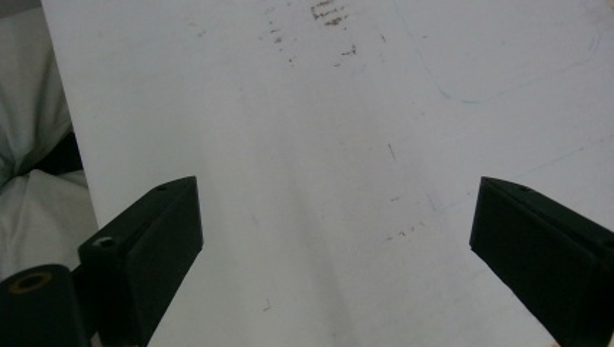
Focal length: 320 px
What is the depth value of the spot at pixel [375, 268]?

approximately 9.5 inches

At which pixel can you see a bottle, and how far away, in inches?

I can't answer that: there isn't a bottle in the photo.

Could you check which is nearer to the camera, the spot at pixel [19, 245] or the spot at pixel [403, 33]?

the spot at pixel [403, 33]

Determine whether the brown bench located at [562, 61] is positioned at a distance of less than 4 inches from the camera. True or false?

I'd need a view that shows the brown bench, and this one doesn't.

